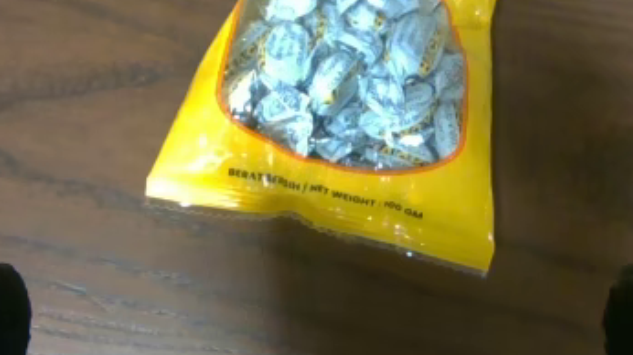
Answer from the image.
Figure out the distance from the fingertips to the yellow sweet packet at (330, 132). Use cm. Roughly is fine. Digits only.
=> 9
